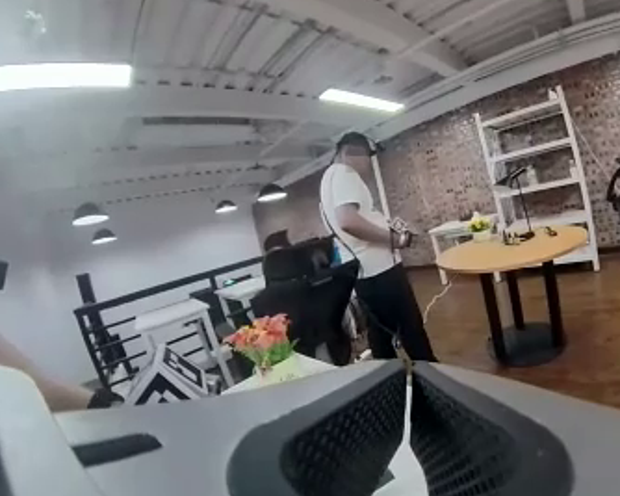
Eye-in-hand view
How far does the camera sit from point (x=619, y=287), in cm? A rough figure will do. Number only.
146
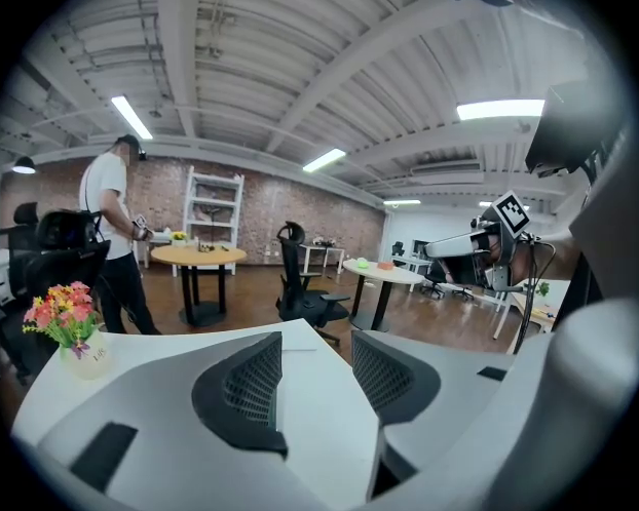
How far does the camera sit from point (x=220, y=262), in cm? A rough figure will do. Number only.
124
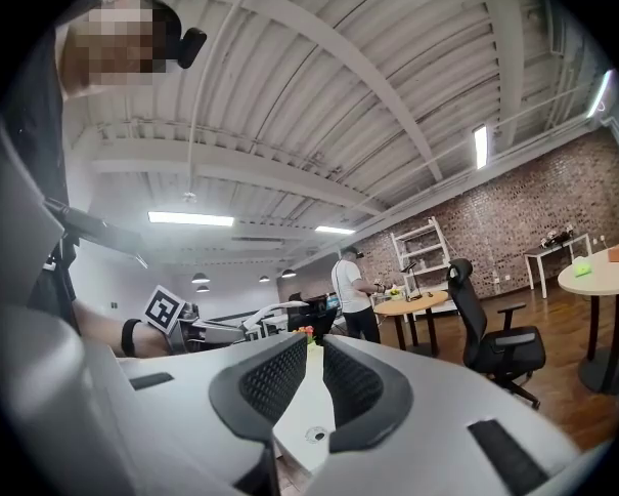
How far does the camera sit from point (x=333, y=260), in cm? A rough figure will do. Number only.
490
